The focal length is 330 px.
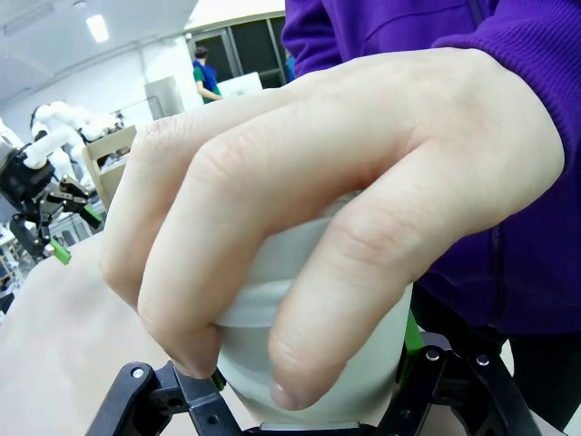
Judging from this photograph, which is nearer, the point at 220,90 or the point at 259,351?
the point at 259,351

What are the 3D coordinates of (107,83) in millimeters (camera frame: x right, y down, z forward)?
(-3314, -2560, 4947)

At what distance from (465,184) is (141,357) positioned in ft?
1.171

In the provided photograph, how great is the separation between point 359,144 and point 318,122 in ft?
0.033

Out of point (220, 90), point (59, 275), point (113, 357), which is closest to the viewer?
point (113, 357)

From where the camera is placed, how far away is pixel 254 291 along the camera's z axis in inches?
2.93

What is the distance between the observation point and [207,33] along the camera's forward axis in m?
5.430

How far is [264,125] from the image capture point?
0.225ft

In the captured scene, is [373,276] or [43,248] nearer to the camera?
[373,276]

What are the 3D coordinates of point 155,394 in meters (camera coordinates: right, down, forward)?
(-0.042, 0.052, 0.087)

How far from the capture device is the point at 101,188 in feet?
1.451

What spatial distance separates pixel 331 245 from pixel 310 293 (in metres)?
0.011

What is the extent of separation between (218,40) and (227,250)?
6.667m

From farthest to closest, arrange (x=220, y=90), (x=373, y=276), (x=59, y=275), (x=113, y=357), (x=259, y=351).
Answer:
(x=220, y=90) > (x=59, y=275) > (x=113, y=357) > (x=259, y=351) > (x=373, y=276)

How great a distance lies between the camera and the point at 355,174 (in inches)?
2.78

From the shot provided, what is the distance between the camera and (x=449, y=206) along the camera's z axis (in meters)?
0.061

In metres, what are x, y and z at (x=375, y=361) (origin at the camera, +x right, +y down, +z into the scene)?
(0.024, 0.040, 0.088)

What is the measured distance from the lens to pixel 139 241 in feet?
0.262

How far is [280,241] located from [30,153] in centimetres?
43.4

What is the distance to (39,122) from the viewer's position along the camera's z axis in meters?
1.529

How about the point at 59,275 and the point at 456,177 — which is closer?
the point at 456,177

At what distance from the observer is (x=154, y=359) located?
1.016ft

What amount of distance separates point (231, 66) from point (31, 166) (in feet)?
20.405
